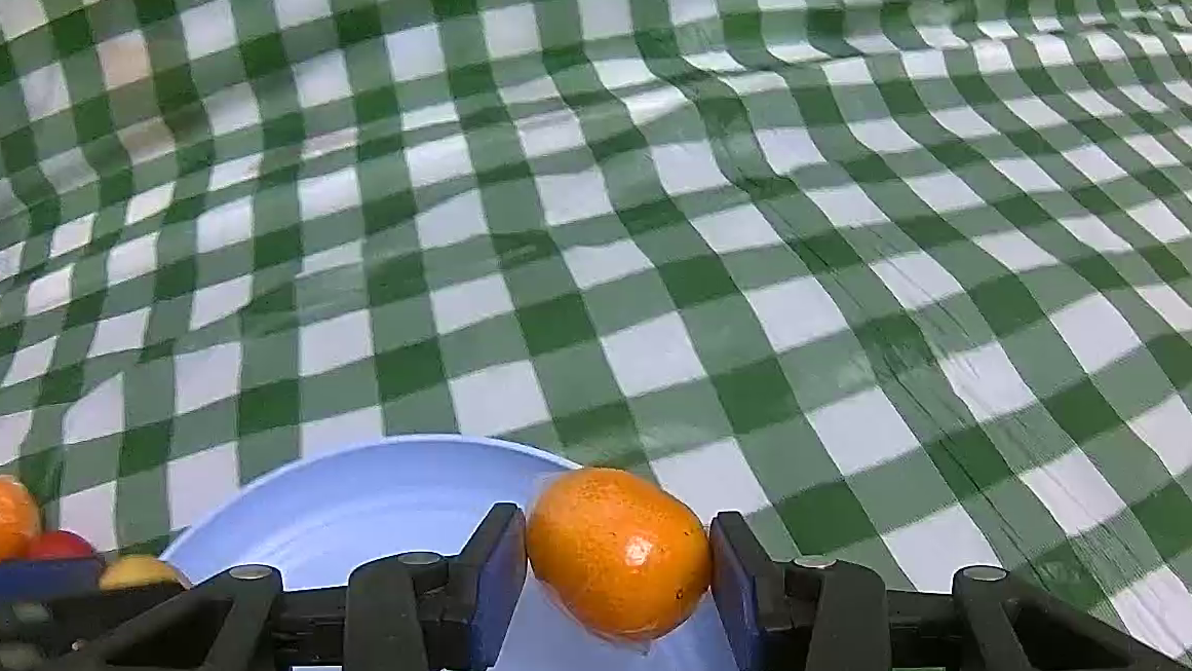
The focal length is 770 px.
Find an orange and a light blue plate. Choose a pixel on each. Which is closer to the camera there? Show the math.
Orange: pixel (616, 549), depth ~ 12.8 cm
Light blue plate: pixel (331, 512), depth ~ 24.0 cm
Compare the depths: 12.8 < 24.0
Closer to the camera: orange
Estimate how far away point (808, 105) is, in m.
0.41
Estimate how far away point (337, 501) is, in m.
0.24
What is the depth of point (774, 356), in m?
0.29
